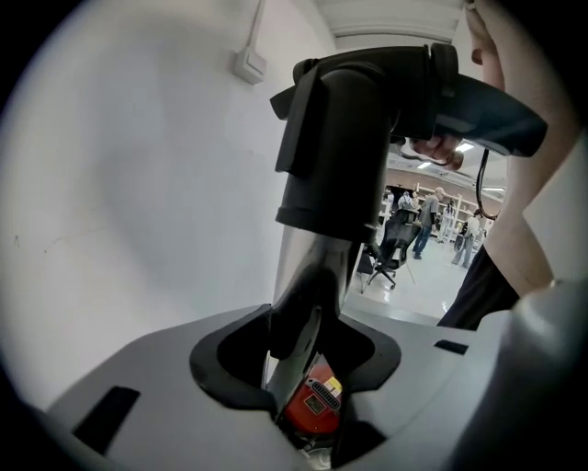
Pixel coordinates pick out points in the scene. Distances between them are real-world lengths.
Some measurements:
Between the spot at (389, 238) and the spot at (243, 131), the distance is 2.039 metres.
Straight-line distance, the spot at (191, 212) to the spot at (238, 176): 0.168 metres.
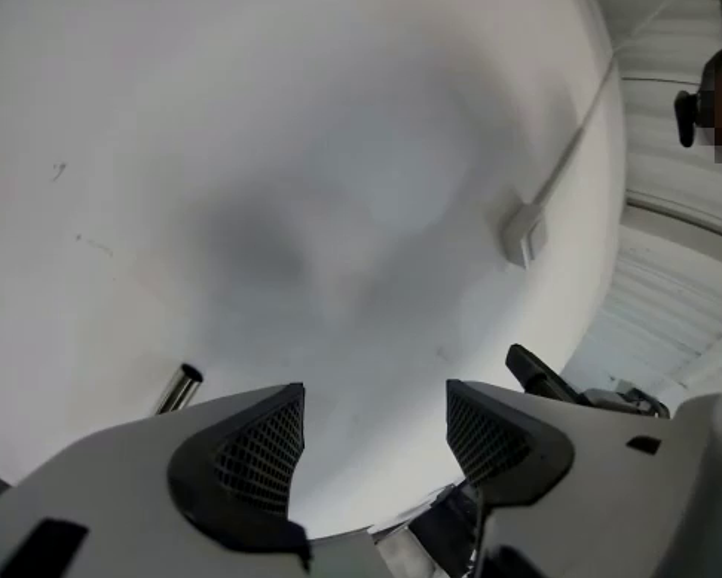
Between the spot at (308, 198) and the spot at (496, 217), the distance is 0.309 metres.
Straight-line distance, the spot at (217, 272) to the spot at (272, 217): 0.078 metres.
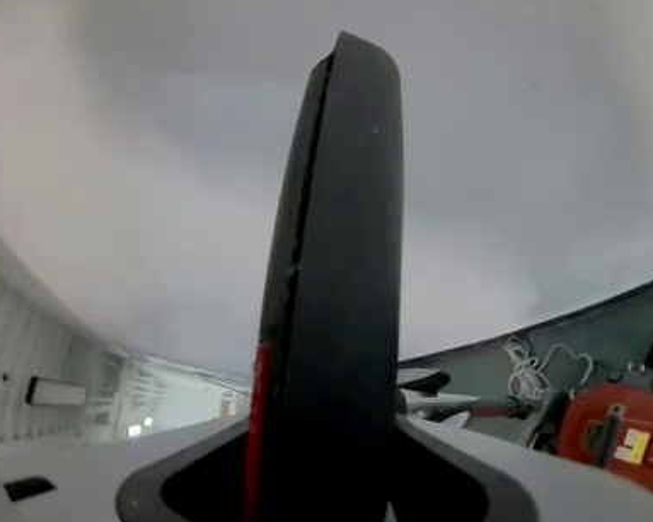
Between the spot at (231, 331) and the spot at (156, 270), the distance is 0.511 metres.
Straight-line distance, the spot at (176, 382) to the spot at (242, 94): 5.501 metres.
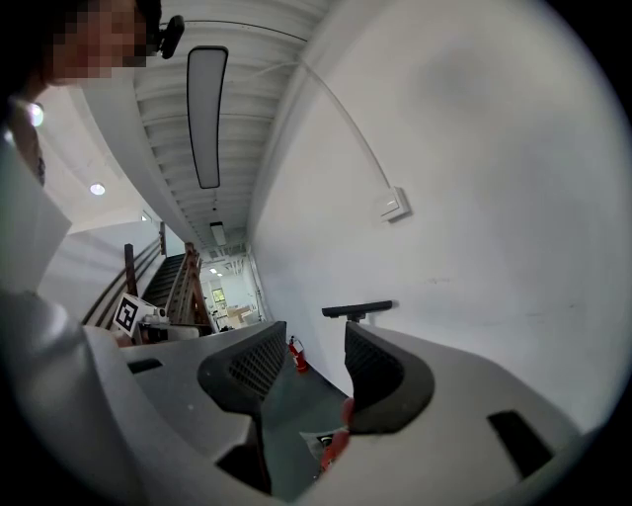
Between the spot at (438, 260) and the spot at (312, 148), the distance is 0.793 metres.
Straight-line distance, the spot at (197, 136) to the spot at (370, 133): 1.118 metres.
